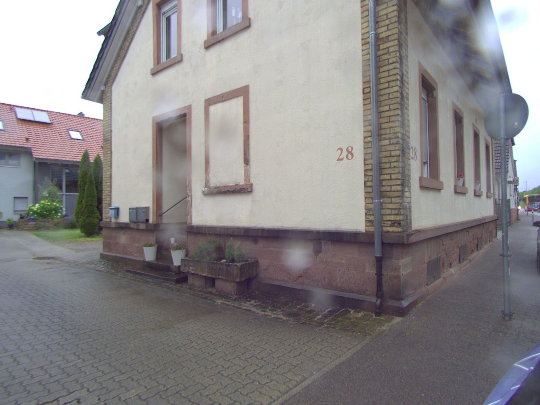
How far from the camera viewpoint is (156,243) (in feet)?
27.6

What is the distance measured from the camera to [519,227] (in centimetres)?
2002

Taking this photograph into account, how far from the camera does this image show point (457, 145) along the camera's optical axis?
8815mm

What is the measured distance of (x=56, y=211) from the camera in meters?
21.8

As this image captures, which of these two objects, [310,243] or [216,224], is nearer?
[310,243]

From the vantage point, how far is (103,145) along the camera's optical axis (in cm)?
1042

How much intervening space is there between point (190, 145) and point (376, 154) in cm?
446

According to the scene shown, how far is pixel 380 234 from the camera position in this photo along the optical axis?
4819 mm

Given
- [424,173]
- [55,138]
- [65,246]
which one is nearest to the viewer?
[424,173]

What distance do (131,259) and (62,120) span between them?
26.6m

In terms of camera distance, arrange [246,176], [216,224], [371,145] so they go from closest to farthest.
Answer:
[371,145] → [246,176] → [216,224]

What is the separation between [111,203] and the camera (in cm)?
1016

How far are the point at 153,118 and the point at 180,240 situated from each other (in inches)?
125

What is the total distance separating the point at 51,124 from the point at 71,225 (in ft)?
39.4

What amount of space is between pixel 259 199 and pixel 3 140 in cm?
2579

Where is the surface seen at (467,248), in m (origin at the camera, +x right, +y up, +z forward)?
(4.80, -1.09, 8.38)

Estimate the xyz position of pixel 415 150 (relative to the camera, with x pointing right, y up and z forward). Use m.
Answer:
(2.31, 0.80, 5.43)

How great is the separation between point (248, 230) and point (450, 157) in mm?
4642

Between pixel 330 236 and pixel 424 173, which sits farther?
pixel 424 173

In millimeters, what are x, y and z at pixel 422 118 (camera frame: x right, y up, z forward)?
(2543, 1348, 5690)

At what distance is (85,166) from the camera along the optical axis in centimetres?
1713

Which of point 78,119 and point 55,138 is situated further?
point 78,119

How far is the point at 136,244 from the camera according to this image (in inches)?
363
